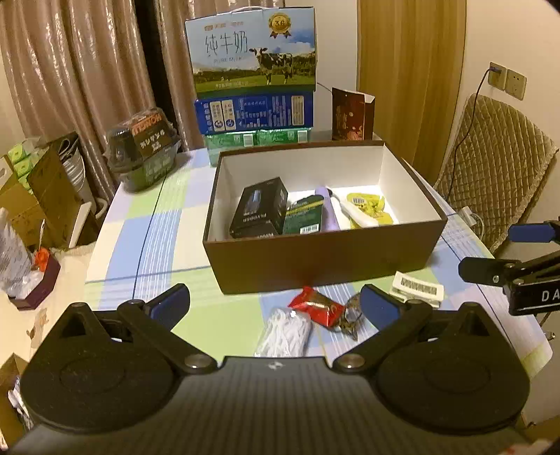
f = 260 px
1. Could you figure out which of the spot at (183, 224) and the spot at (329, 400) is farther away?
the spot at (183, 224)
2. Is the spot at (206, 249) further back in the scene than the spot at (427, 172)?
nope
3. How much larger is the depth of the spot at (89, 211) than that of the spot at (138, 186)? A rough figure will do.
about 23 inches
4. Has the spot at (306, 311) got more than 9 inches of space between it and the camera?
yep
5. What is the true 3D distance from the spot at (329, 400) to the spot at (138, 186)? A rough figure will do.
about 26 inches
